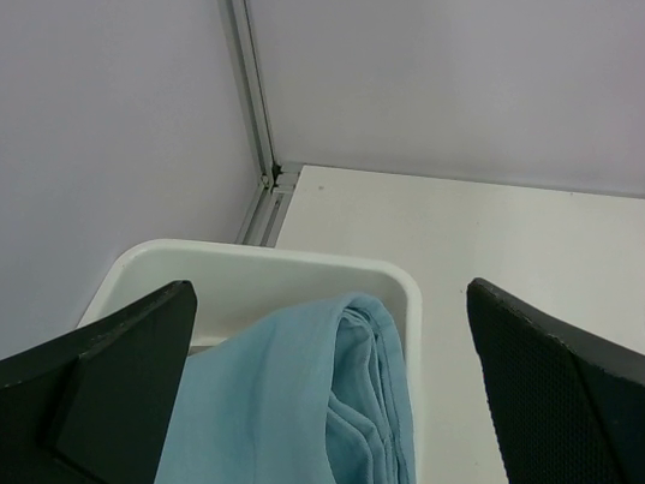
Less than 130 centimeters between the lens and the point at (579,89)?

Yes.

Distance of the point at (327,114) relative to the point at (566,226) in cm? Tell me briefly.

approx 36.9 centimeters

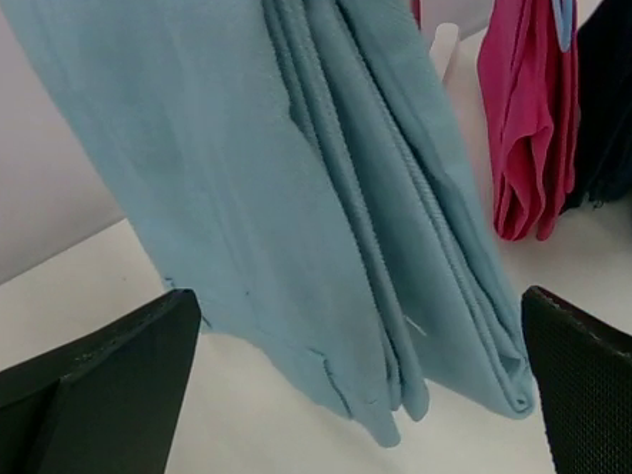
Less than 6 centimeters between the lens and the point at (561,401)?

No.

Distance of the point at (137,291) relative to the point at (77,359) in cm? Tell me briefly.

approx 50.2 centimeters

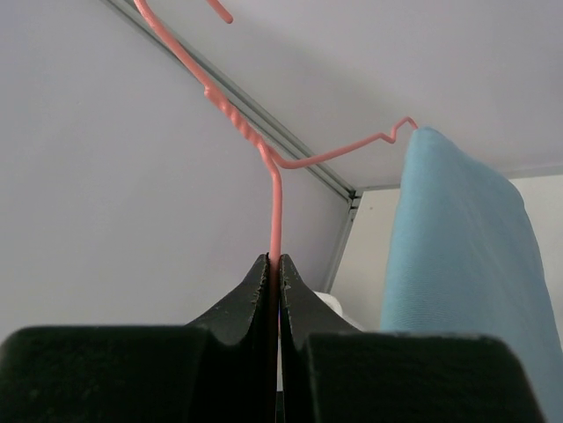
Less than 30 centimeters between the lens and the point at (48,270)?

No.

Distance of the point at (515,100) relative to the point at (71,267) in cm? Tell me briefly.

approx 68.3 centimeters

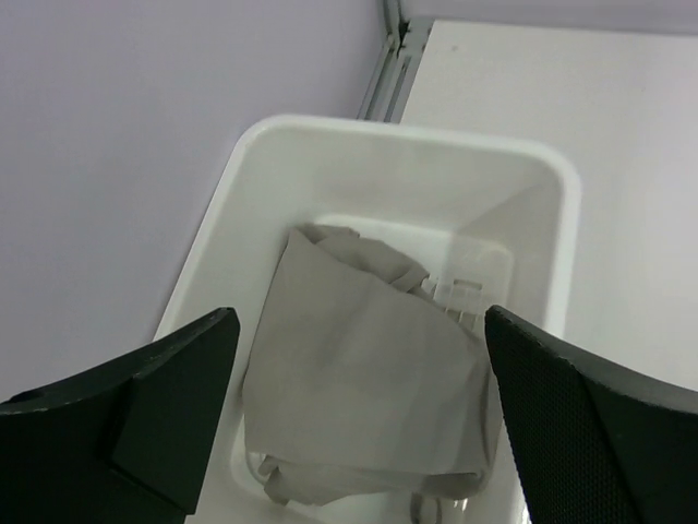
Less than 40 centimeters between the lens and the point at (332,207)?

No.

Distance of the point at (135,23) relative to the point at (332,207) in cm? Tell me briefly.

approx 26.0 centimeters

